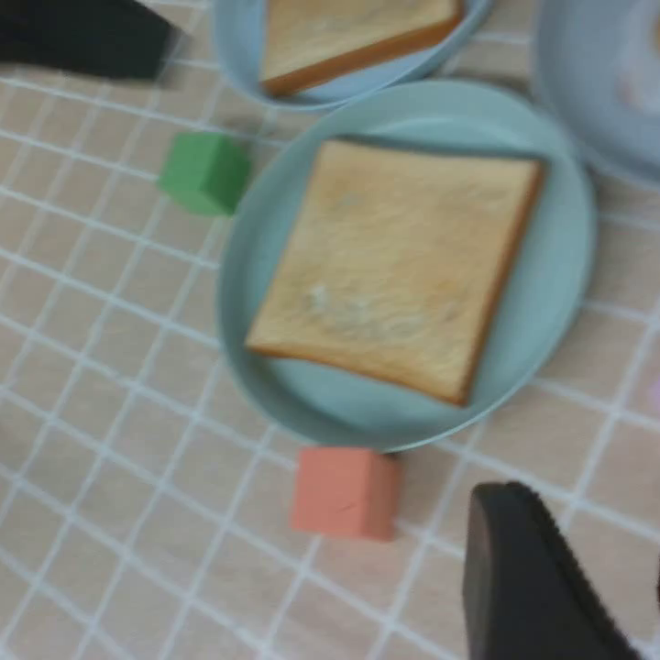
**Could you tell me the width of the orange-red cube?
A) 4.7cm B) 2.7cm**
A) 4.7cm

